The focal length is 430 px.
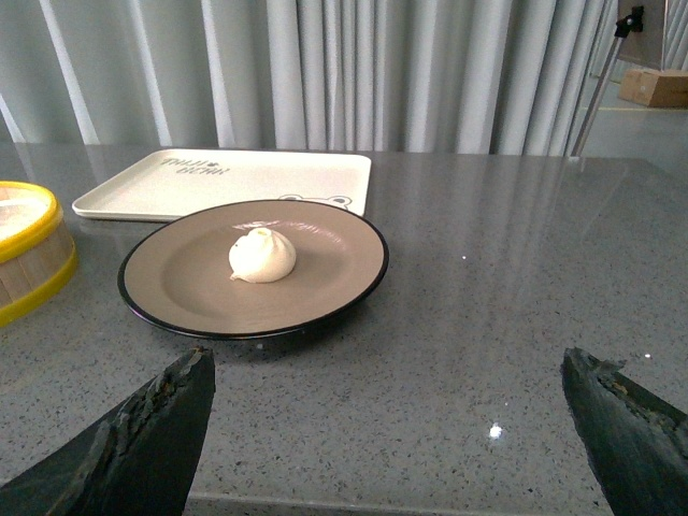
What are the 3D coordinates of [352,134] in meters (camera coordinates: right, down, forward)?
(0.014, -0.239, 0.796)

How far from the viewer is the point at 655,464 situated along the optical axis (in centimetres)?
7.3

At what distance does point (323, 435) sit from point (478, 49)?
2.244ft

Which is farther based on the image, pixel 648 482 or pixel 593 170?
pixel 593 170

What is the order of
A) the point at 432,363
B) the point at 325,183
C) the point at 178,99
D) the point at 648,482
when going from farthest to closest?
1. the point at 178,99
2. the point at 325,183
3. the point at 432,363
4. the point at 648,482

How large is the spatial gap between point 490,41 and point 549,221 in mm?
346

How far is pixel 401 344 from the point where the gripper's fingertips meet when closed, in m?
0.25

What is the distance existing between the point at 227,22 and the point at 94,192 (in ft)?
1.20

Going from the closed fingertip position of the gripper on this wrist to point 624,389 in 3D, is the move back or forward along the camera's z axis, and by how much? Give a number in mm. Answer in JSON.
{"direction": "back", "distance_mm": 19}

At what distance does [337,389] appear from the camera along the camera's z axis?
0.982 feet

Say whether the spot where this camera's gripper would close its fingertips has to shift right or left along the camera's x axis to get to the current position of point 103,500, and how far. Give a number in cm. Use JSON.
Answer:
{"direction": "left", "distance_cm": 4.4}

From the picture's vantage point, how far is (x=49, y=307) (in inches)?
15.13

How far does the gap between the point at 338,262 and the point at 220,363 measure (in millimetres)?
139

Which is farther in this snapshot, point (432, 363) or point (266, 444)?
point (432, 363)

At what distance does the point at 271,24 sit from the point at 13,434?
680mm

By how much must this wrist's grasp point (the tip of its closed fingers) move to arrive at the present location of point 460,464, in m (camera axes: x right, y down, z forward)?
(0.060, 0.096, 0.149)

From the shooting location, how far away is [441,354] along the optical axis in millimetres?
331

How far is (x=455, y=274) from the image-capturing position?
43.1cm

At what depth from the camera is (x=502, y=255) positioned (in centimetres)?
46.5

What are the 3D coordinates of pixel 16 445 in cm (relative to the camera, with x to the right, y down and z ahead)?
(-20.2, 11.3, 26.2)

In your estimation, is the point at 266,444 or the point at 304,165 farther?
the point at 304,165

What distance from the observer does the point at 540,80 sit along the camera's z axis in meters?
0.73

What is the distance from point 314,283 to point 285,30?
20.72 inches

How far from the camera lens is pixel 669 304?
385 mm

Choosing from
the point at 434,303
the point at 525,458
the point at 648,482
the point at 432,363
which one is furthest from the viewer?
the point at 434,303

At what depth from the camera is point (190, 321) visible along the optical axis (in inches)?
11.74

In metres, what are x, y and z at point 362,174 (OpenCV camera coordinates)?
(0.029, -0.140, 0.679)
